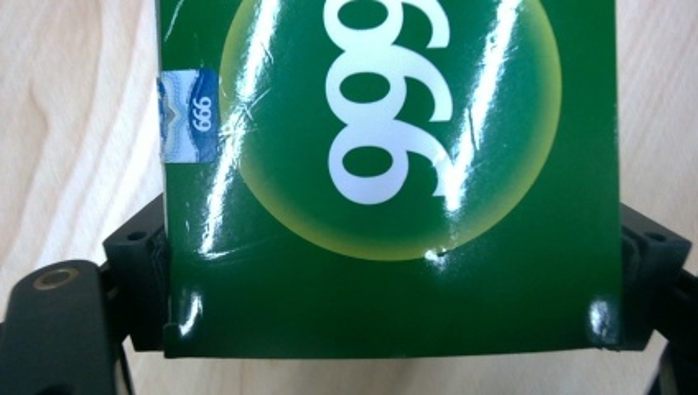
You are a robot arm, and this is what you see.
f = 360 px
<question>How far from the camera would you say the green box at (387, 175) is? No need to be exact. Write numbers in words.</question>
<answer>Seven centimetres</answer>
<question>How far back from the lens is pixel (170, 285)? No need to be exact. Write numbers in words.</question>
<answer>Seven centimetres</answer>
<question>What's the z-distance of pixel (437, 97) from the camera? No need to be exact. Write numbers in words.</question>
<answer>Seven centimetres</answer>
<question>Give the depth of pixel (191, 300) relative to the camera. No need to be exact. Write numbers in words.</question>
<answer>Seven centimetres</answer>
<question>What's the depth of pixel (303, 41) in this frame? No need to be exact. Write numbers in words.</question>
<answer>Seven centimetres</answer>
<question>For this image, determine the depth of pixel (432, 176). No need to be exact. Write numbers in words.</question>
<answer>Seven centimetres</answer>
